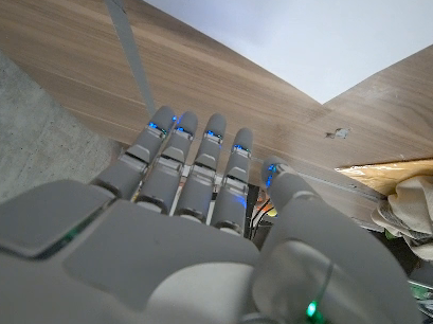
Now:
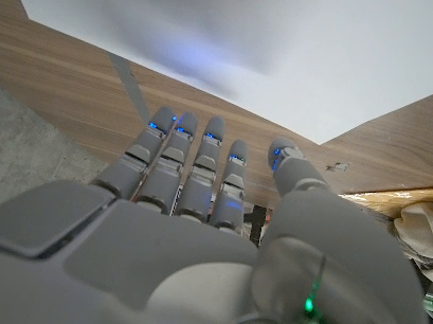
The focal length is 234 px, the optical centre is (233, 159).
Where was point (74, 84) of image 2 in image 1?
[60, 26]
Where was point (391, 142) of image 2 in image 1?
[397, 100]
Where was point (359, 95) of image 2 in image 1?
[372, 37]
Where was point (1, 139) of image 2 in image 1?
out of view
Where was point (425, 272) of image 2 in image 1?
[414, 249]
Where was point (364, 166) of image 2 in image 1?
[365, 133]
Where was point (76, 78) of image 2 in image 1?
[62, 18]
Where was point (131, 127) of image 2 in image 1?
[123, 85]
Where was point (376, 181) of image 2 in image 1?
[375, 151]
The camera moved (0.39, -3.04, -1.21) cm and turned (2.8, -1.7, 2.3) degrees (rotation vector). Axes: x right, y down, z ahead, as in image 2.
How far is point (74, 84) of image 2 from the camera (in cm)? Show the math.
In image 1: (60, 26)
Lens distortion: small, but non-square pixels can throw off triangulation
Estimated depth ≈ 27.6 cm
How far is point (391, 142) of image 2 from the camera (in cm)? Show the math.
In image 1: (397, 100)
Lens distortion: small, but non-square pixels can throw off triangulation
Estimated depth ≈ 22.7 cm
